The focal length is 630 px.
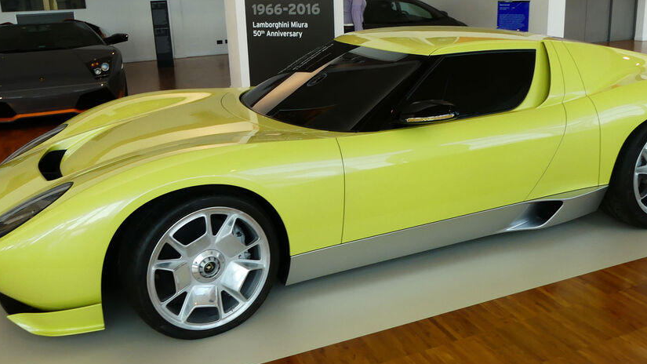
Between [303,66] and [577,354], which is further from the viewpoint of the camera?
[303,66]

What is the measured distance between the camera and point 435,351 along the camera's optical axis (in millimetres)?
2498

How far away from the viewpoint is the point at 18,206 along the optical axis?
2532mm

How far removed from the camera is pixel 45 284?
2346 mm

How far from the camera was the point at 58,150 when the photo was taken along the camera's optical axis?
10.5 ft

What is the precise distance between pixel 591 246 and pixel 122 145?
8.02ft

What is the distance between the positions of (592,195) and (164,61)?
10.3 meters

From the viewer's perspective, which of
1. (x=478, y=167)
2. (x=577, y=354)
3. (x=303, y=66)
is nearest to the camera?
(x=577, y=354)

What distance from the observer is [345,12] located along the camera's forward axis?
25.1ft

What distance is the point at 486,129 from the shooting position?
2.92 m

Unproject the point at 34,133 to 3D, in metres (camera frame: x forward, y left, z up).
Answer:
(6.47, 2.91, 0.49)

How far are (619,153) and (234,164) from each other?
205 centimetres

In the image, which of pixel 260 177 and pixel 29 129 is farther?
pixel 29 129

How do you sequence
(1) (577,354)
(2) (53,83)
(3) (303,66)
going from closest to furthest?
1. (1) (577,354)
2. (3) (303,66)
3. (2) (53,83)

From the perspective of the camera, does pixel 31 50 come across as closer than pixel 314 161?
No

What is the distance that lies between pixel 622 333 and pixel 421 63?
4.79ft

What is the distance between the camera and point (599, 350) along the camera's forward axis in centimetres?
246

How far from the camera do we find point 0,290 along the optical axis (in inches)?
93.9

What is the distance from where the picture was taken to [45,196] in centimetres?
249

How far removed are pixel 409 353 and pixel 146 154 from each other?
1335 millimetres

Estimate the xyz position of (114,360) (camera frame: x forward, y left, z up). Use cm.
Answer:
(253, 82, -70)

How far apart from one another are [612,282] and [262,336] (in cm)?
167

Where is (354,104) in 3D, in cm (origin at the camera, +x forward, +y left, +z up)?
(291, -14, 36)
